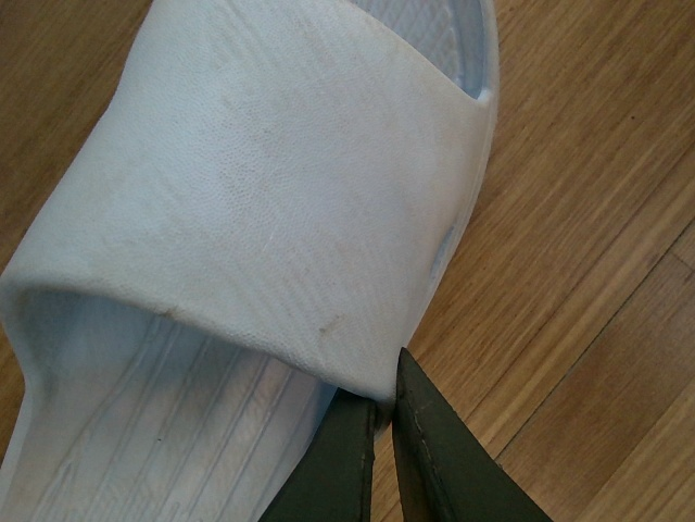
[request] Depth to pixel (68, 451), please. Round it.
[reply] ~12 cm
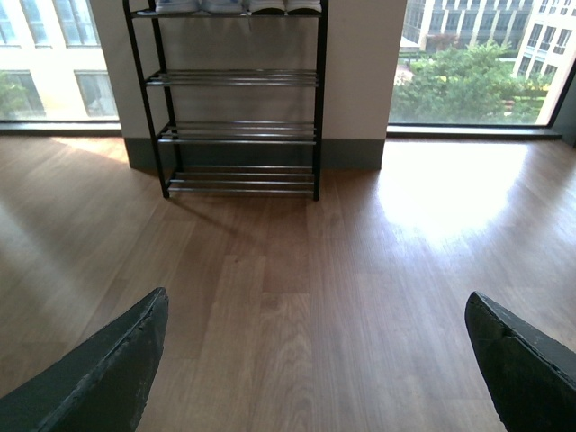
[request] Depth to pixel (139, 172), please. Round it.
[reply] ~130 cm
